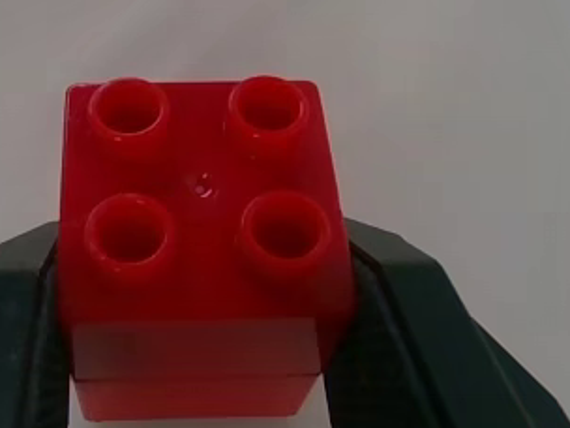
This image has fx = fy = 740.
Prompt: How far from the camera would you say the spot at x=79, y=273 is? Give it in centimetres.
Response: 7.5 cm.

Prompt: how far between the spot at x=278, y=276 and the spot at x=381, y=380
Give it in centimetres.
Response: 1.4 cm.

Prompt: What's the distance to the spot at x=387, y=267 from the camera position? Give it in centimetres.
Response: 7.7 cm.

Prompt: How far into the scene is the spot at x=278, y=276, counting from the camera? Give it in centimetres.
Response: 7.5 cm.

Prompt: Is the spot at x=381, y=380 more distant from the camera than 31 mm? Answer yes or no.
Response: Yes.

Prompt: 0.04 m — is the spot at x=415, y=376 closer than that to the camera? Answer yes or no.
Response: No.

